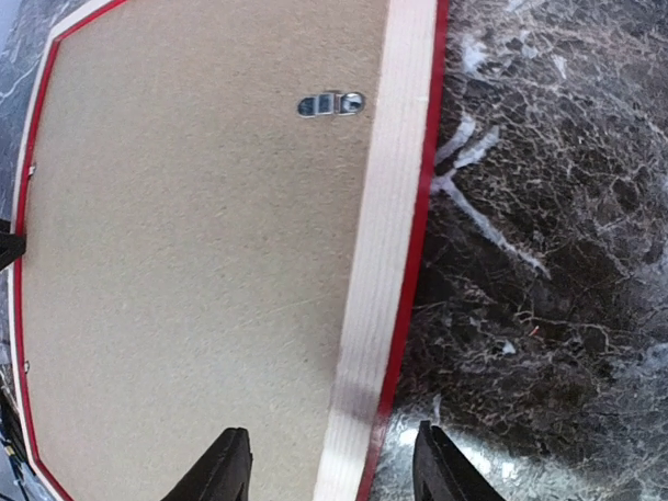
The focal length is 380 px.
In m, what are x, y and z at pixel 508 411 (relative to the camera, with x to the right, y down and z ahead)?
(0.058, 0.053, 0.108)

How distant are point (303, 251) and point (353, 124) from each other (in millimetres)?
47

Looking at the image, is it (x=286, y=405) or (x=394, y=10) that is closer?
(x=394, y=10)

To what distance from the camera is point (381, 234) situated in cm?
11.2

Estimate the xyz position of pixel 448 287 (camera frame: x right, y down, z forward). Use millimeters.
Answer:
(37, 12, 118)

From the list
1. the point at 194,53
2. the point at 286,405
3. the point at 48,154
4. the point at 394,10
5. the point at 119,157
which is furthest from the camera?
the point at 48,154

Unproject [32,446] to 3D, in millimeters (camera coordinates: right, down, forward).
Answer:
(-309, 200, 261)

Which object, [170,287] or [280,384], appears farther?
[170,287]

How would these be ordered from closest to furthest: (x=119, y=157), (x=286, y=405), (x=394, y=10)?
1. (x=394, y=10)
2. (x=286, y=405)
3. (x=119, y=157)

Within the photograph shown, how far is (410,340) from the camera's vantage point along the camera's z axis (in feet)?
0.403

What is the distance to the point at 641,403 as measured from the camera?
0.087m

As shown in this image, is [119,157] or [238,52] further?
[119,157]

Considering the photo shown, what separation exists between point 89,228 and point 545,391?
0.239 m

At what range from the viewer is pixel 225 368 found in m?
0.147

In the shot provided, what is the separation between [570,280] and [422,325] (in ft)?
0.167

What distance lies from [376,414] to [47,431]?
32.0cm

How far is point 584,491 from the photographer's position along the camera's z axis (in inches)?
3.66

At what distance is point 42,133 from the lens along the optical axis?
234mm

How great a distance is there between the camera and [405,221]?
108 mm

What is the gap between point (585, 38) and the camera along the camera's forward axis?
95 mm

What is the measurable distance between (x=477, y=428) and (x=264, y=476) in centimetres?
9.1

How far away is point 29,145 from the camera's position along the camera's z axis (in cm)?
23.9

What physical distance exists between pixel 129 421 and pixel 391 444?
15.1 cm
